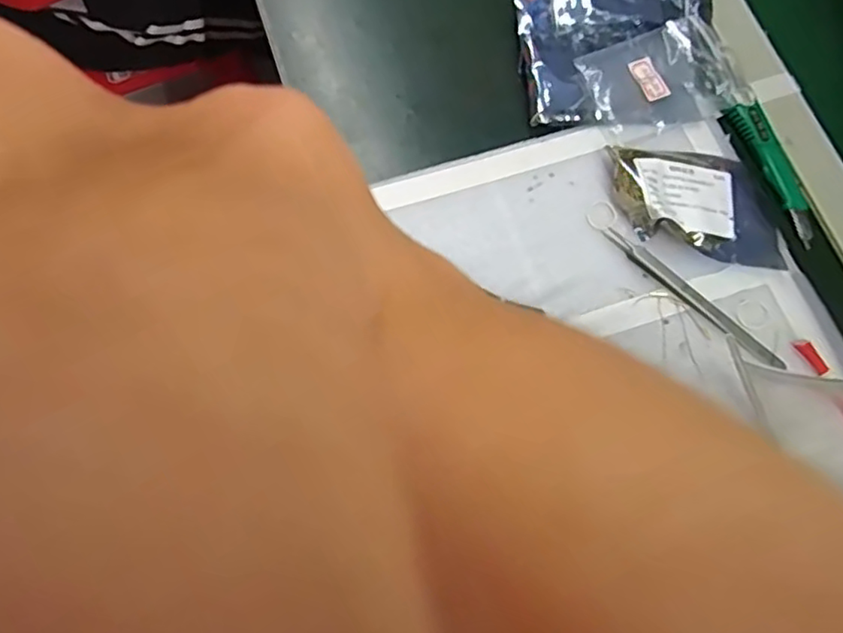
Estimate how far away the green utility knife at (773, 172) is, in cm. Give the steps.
Edge pixels: (732, 106), (813, 238)
True span parallel to the image plane ~ 11.4 cm
Span in the image = sqrt((813 - 732)**2 + (238 - 106)**2) = 155 px
Focal length ~ 600 px
Distance from the camera = focal length * true span / span in the image = 600 * 11.4 / 155 = 44.1 cm
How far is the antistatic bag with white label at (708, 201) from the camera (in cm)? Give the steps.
Edge pixels: (608, 148), (786, 268)
True span parallel to the image plane ~ 15.0 cm
Span in the image = sqrt((786 - 608)**2 + (268 - 148)**2) = 215 px
Distance from the camera = focal length * true span / span in the image = 600 * 15.0 / 215 = 41.9 cm
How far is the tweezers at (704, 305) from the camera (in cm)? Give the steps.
Edge pixels: (604, 227), (778, 368)
True span parallel to the image plane ~ 15.3 cm
Span in the image = sqrt((778 - 604)**2 + (368 - 227)**2) = 224 px
Distance from the camera = focal length * true span / span in the image = 600 * 15.3 / 224 = 41.0 cm
